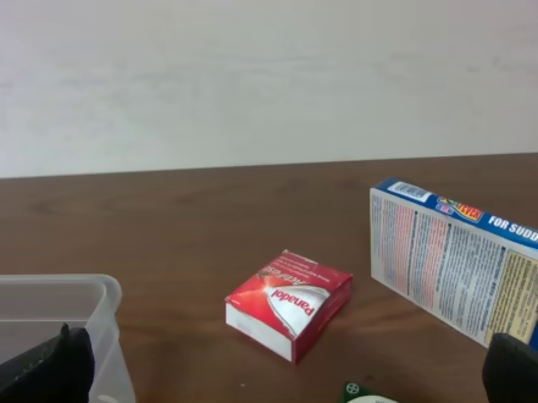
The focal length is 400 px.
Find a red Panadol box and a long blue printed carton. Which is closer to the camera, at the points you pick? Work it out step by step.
Red Panadol box: pixel (287, 301), depth ≈ 30.3 cm
Long blue printed carton: pixel (502, 279), depth ≈ 26.1 cm
Comparison: 26.1 < 30.3
Closer: long blue printed carton
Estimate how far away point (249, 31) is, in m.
0.523
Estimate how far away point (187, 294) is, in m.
0.365
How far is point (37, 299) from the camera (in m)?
0.248
